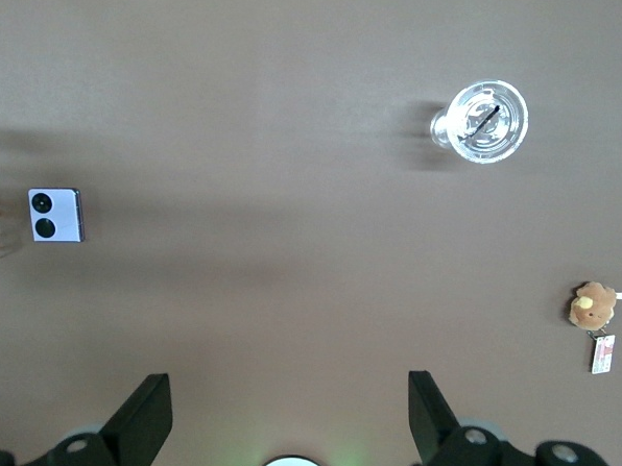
<question>Point (263, 113) closer than 110 centimetres to the lens?</question>
<answer>Yes.</answer>
<question>Point (239, 410) closer than 160 centimetres to the lens?</question>
<answer>Yes.</answer>
<question>Point (400, 301) closer than 100 centimetres to the lens?</question>
<answer>Yes.</answer>
<question>Point (476, 52) closer than 40 centimetres to the lens?</question>
<answer>No.</answer>
<question>Point (429, 421) closer than 6 centimetres to the lens?</question>
<answer>No.</answer>
<question>Point (257, 84) closer than 110 centimetres to the lens?</question>
<answer>Yes.</answer>
